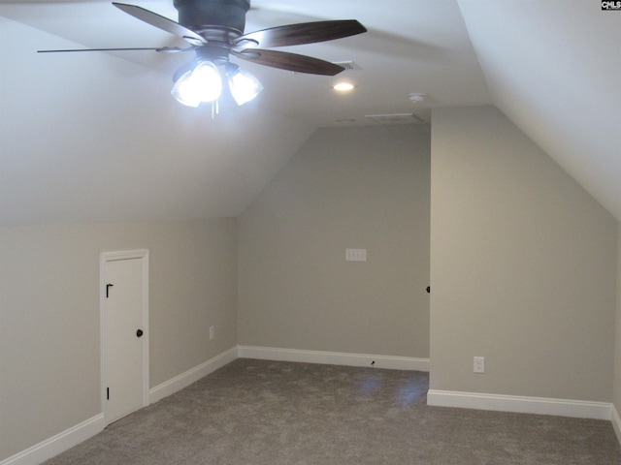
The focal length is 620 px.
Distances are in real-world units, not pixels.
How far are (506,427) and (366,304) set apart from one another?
1989 millimetres

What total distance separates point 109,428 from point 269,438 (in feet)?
3.68

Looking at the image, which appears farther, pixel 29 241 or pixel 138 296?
pixel 138 296

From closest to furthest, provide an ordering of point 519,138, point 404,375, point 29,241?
1. point 29,241
2. point 519,138
3. point 404,375

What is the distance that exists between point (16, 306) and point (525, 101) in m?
3.05

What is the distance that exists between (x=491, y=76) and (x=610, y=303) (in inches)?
82.6

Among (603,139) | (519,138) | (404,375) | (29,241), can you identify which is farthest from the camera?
(404,375)

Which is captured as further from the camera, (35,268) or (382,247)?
(382,247)

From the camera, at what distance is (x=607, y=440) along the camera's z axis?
4070mm

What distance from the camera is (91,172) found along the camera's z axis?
371cm

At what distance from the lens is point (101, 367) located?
13.8 feet

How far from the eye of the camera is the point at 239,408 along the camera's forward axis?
473 cm

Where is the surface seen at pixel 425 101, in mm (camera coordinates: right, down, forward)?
(838, -958, 4484)

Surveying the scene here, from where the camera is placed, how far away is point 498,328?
4676 millimetres

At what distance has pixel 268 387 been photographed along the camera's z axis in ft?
17.4

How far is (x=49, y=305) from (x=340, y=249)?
9.80ft

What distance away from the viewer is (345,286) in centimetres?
605

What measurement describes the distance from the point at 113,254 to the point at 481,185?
276 centimetres

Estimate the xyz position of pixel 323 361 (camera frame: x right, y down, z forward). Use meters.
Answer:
(0.13, 1.29, 6.11)

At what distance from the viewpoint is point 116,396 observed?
14.5 ft

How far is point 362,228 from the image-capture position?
19.6 feet

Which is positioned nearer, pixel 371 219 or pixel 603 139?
pixel 603 139

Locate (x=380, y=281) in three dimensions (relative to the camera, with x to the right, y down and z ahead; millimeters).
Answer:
(679, 473, 5938)
